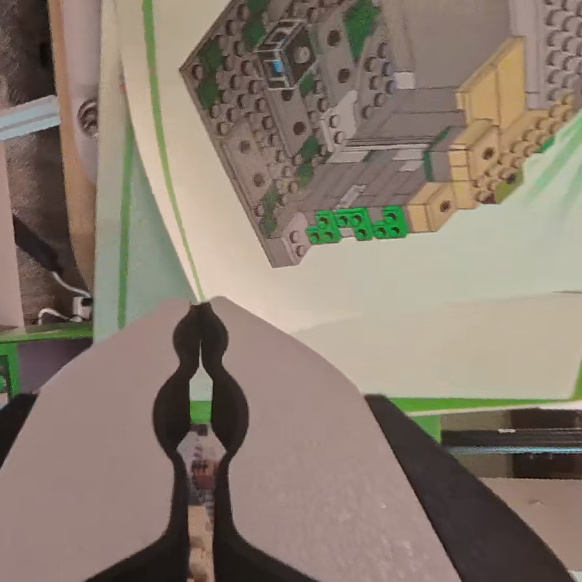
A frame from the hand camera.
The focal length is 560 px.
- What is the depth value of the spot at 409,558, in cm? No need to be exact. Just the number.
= 7
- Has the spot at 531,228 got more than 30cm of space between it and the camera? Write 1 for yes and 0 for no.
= 0
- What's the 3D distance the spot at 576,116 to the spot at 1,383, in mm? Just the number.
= 270
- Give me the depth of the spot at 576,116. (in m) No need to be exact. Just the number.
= 0.18
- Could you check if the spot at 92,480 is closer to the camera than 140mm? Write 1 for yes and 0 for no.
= 1
